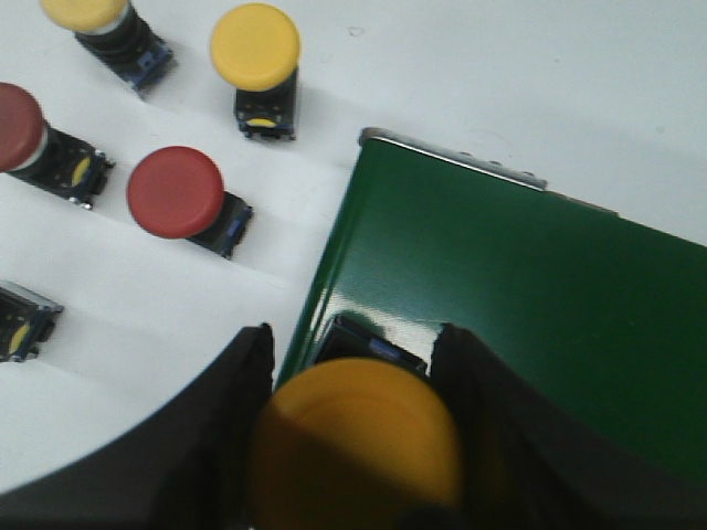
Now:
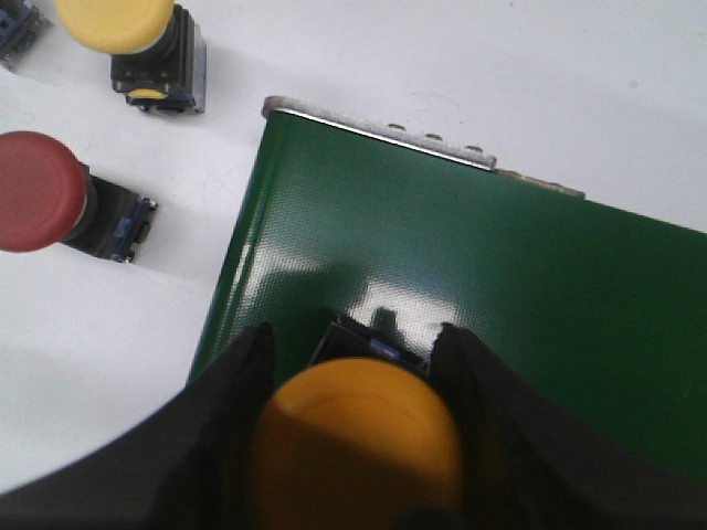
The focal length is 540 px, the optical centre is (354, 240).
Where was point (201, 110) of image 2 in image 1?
[294, 138]
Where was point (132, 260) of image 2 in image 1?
[230, 257]
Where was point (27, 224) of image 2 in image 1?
[180, 217]
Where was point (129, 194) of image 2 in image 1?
[241, 202]
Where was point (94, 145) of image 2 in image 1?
hidden
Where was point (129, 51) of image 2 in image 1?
[262, 88]
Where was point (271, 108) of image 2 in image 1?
[367, 137]
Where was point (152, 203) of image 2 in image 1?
[252, 211]
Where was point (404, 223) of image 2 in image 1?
[470, 231]
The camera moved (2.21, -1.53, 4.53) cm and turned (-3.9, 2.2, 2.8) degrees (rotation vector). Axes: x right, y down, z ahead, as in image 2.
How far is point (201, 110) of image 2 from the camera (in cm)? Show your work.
Match in image 1: (294, 138)
Lens distortion: small
Corrected for the turn = (294, 138) rotated by (3.9, -2.2, -2.8) degrees = (266, 102)
Parallax in x = 266 - 201 = 65 px
Pixels from centre = 266 - 354 = -88 px
Depth = (focal length * move right - pixels from centre * move ahead) / parallax = (540 * 2.21 - (-88) * 4.53) / 65 = (1193.4 - (-398.64)) / 65 = 1592.04 / 65 = 24.5 cm
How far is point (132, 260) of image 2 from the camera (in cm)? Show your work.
Match in image 1: (230, 257)
Lens distortion: small
Corrected for the turn = (230, 257) rotated by (3.9, -2.2, -2.8) degrees = (208, 227)
Parallax in x = 208 - 132 = 76 px
Pixels from centre = 208 - 354 = -146 px
Depth = (focal length * move right - pixels from centre * move ahead) / parallax = (540 * 2.21 - (-146) * 4.53) / 76 = (1193.4 - (-661.38)) / 76 = 1854.78 / 76 = 24.4 cm
